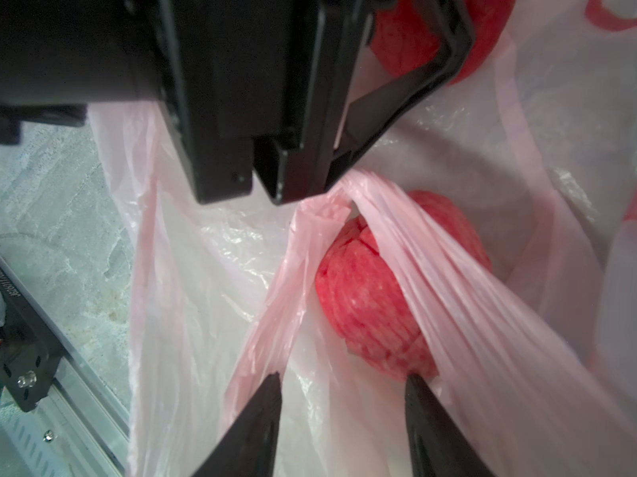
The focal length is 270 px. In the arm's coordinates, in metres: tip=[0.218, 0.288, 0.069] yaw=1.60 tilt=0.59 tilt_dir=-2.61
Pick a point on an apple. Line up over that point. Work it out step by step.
Apple: pixel (367, 297)
Going straight down, the gripper lands at: (368, 364)
Offset right in the image ~ 0.002 m
Offset up in the image ~ 0.028 m
Image right, in the arm's axes = (cos(yaw), sin(yaw)) = (cos(1.60), sin(1.60)) = (-0.029, 1.000)
Image up, in the arm's axes = (-sin(yaw), cos(yaw)) = (-1.000, -0.029)
Move = offset right * image right + offset up * image up = 0.002 * (-0.029, 1.000) + 0.028 * (-1.000, -0.029) = (-0.028, 0.001) m
New position = tip + move = (0.218, 0.288) + (-0.028, 0.001) = (0.190, 0.289) m
Distance to move = sqrt((-0.028)**2 + 0.001**2) = 0.028 m
Already lined up (within 0.02 m)? 0.028 >= 0.02, so no
